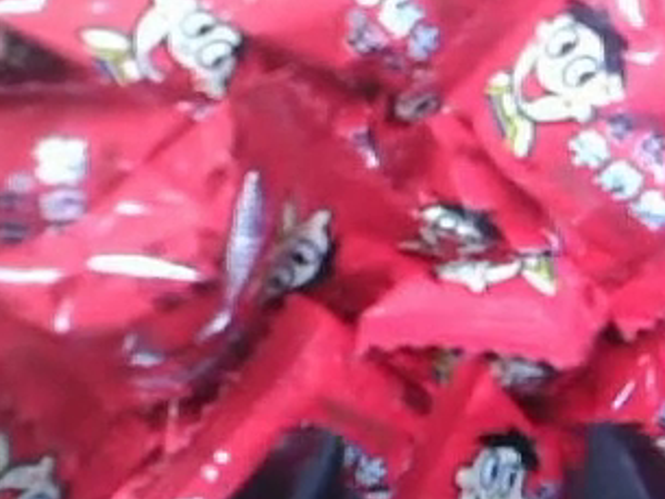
What is the depth value of the spot at column 661, row 136? Round it.
Answer: The camera is separated from the spot at column 661, row 136 by 11 centimeters.
Need depth of the spot at column 517, row 234 from the camera. Round it.
Answer: From where the picture was taken, the spot at column 517, row 234 is about 12 centimeters away.
Need depth of the spot at column 467, row 330 from the camera. Round it.
Answer: The spot at column 467, row 330 sits 11 centimeters from the camera.
